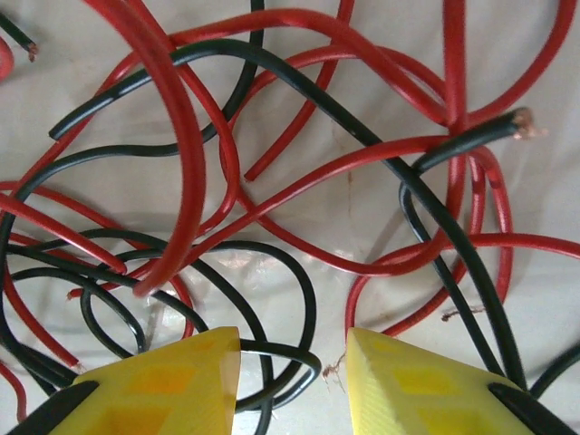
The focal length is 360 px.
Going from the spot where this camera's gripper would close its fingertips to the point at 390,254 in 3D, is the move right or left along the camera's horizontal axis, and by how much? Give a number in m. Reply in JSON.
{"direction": "right", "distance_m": 0.029}

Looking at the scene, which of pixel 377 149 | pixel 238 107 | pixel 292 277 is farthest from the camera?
pixel 292 277

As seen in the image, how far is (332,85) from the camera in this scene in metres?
0.093

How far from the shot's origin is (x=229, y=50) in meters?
0.075

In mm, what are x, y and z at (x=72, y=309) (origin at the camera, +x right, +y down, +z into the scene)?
(-88, 37, 144)

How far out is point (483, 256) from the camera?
0.102 metres

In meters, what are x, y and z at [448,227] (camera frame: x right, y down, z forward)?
(0.034, 0.002, 0.075)

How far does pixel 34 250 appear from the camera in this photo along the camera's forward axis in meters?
0.122

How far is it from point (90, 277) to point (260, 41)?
0.310 feet

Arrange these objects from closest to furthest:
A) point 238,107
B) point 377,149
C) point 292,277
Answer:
point 377,149, point 238,107, point 292,277

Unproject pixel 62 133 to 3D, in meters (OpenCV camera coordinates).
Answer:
(-0.066, -0.024, 0.103)

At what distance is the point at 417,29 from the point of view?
0.084 meters

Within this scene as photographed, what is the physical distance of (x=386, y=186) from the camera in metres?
0.100

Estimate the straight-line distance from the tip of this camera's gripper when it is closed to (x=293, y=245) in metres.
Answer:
0.029

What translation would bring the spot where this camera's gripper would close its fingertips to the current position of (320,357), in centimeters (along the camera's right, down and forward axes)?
(1.0, 1.7, 3.4)

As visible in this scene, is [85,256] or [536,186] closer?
[536,186]

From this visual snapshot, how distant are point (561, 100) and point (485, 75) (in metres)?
0.019

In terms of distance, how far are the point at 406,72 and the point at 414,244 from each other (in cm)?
4.7

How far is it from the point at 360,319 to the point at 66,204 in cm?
10.6

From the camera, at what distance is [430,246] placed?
90 millimetres

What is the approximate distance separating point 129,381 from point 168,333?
0.252 feet

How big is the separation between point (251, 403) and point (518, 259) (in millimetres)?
89

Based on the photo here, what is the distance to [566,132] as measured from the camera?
8.6cm

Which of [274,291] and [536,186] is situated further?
[274,291]

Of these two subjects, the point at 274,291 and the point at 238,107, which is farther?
the point at 274,291

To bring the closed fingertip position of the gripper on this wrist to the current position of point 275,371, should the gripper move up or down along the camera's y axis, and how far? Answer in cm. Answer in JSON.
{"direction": "down", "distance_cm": 2.4}

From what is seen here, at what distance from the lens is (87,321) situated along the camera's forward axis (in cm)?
13.3
